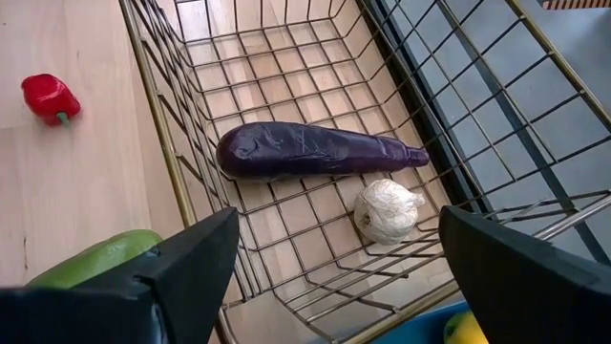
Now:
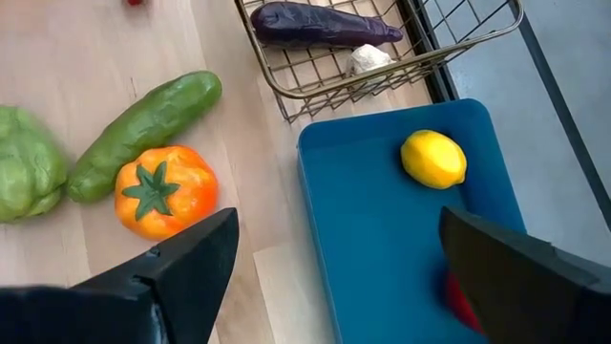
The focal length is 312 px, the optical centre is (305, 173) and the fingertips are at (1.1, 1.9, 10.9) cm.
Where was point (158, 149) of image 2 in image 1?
out of view
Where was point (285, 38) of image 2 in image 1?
[270, 172]
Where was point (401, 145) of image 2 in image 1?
[445, 335]
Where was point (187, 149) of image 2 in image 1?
out of view
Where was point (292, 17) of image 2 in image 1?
[278, 146]
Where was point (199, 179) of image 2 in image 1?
out of view
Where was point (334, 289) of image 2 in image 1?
out of view
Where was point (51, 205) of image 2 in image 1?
out of view
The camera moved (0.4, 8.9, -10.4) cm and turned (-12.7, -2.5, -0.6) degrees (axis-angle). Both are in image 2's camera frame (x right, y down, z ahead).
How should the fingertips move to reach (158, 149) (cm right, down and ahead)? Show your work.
Same point in image 1: out of view, so can't triangulate
Depth ≈ 25.4 cm
Right of the camera = (x - centre x) * depth / focal length = (158 - 305) * 25.4 / 312 = -12.0 cm
Down from the camera = (y - centre y) * depth / focal length = (149 - 173) * 25.4 / 312 = -2.0 cm
From the fingertips = (right, down, depth) - fingertips = (-12.0, -2.0, 25.4) - (1.1, 1.9, 10.9) = (-13.1, -3.9, 14.5) cm
Between the fingers? no
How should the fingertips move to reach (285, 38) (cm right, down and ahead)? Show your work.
Same point in image 1: (270, 172)
Lens distortion: small
With the camera's turn undone = (270, 172) rotated by (12.7, 2.5, 0.6) degrees = (283, 101)
Shift in y = 101 - 38 = 63 px
Pixels from centre = 101 - 173 = -72 px
Depth = (focal length * move down - pixels from centre * move ahead) / shift = (312 * 8.9 - (-72) * (-10.4)) / 63 = (2776.8 - 748.8) / 63 = 2028 / 63 = 32.2 cm
Right of the camera = (x - centre x) * depth / focal length = (285 - 305) * 32.2 / 312 = -2.1 cm
Down from the camera = (y - centre y) * depth / focal length = (38 - 173) * 32.2 / 312 = -13.9 cm
From the fingertips = (right, down, depth) - fingertips = (-2.1, -13.9, 32.2) - (1.1, 1.9, 10.9) = (-3.2, -15.8, 21.3) cm
Between the fingers? no
